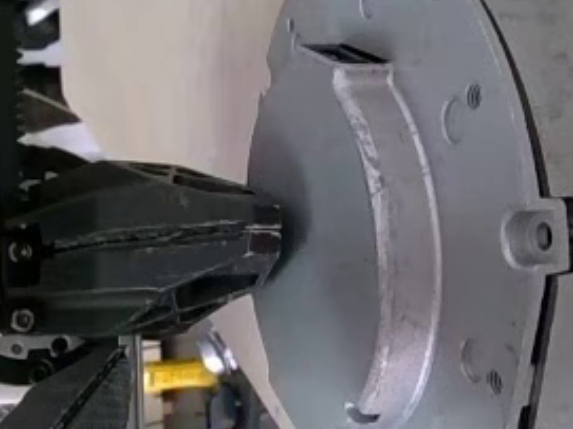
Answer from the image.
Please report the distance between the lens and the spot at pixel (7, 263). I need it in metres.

0.158 metres or so.

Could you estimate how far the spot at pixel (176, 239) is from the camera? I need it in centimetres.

It's 12.0 centimetres away.

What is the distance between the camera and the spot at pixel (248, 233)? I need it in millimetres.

Looks like 117 millimetres.

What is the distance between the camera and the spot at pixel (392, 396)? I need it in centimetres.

It's roughly 10.3 centimetres from the lens.

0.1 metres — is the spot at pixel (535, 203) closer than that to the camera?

yes

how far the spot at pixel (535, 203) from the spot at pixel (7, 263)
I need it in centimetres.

The distance is about 10.9 centimetres.

